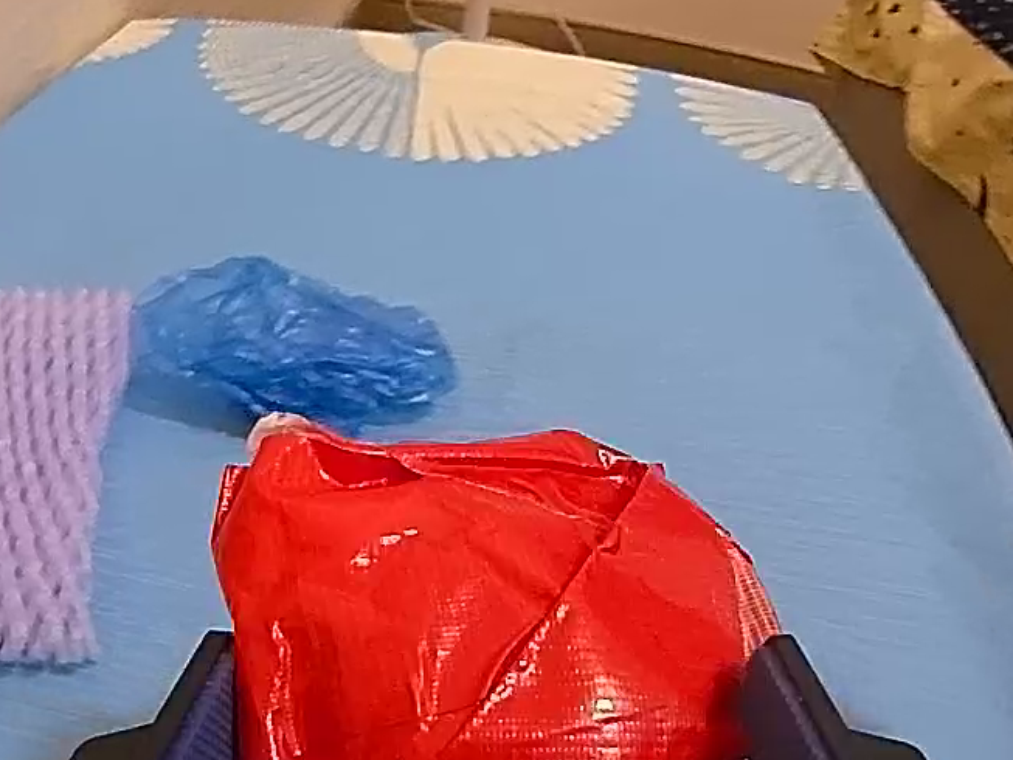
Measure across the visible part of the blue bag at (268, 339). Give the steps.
Physical size ≈ 10.4 cm
Edge pixels: (141, 296), (438, 398)
Apparent size = √((438 - 141)² + (398 - 296)²) = 314 px
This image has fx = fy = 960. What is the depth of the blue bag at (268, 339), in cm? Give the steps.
Distance = focal length · physical size / apparent size = 960 · 10.4 / 314 = 31.8 cm
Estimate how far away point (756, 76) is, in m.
1.55
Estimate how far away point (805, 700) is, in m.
0.10
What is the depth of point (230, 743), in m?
0.10
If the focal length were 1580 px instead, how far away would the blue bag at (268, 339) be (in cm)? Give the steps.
Distance = focal length · physical size / apparent size = 1580 · 10.4 / 314 = 52.3 cm
